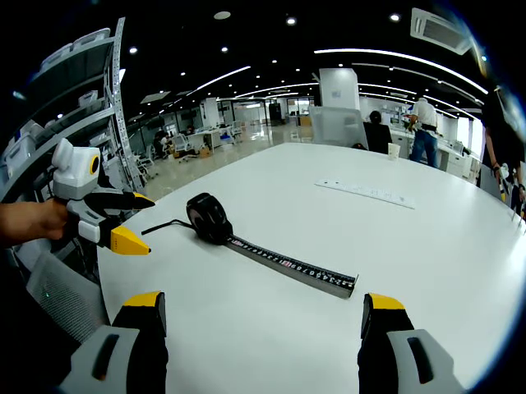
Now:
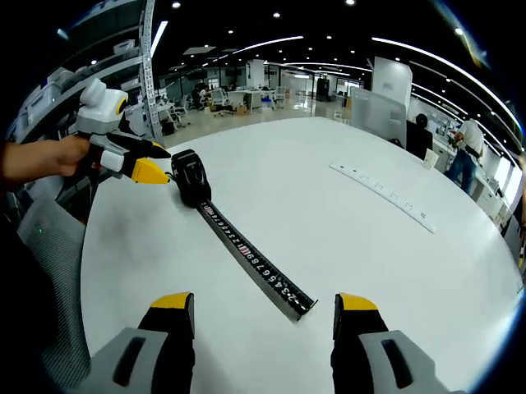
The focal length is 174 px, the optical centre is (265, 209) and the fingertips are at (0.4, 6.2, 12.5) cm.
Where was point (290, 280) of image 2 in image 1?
[332, 271]
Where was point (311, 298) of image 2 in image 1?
[352, 276]
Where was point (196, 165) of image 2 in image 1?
[218, 205]
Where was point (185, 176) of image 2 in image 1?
[209, 217]
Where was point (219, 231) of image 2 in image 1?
[258, 256]
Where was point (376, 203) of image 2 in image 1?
[362, 203]
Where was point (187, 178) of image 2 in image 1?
[212, 218]
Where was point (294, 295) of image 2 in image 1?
[339, 279]
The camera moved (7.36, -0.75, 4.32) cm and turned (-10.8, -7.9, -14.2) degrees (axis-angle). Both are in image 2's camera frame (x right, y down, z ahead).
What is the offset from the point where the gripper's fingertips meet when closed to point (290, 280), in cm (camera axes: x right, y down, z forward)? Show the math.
Match in image 1: (332, 271)
Lens distortion: too large to triangulate
Depth ≈ 18.1 cm
Right of the camera ≈ 2.8 cm
Down from the camera ≈ 7.8 cm
Offset = (right, down, depth) − fingertips = (2.8, 7.8, 18.1) − (0.4, 6.2, 12.5) = (2.4, 1.6, 5.6) cm
If I closed now, would that point be between the fingertips? no
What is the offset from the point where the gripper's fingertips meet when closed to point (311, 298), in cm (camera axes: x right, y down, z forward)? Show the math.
Match in image 1: (352, 276)
Lens distortion: too large to triangulate
Depth ≈ 15.3 cm
Right of the camera ≈ 4.6 cm
Down from the camera ≈ 8.8 cm
Offset = (right, down, depth) − fingertips = (4.6, 8.8, 15.3) − (0.4, 6.2, 12.5) = (4.2, 2.6, 2.8) cm
If I closed now, would that point be between the fingertips? no
